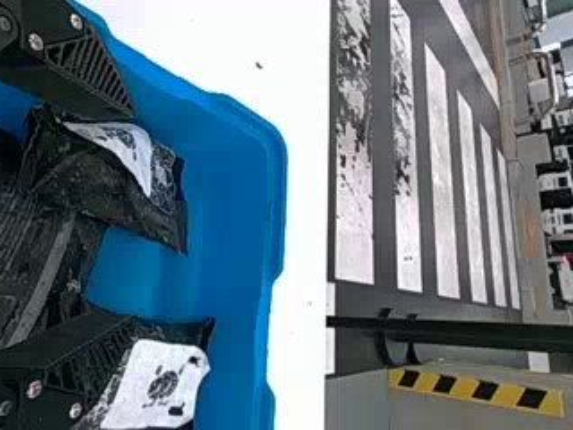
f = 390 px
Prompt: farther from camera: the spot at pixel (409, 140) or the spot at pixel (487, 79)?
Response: the spot at pixel (487, 79)

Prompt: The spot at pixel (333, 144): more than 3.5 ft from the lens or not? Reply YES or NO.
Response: YES

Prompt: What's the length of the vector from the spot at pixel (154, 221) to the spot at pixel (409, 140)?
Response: around 10 ft

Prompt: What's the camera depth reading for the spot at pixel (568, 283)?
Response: around 22 ft

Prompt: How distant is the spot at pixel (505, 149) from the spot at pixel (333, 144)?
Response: around 17 ft

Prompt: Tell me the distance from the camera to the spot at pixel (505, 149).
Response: around 20 ft

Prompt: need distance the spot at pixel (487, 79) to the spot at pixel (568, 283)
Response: around 12 ft

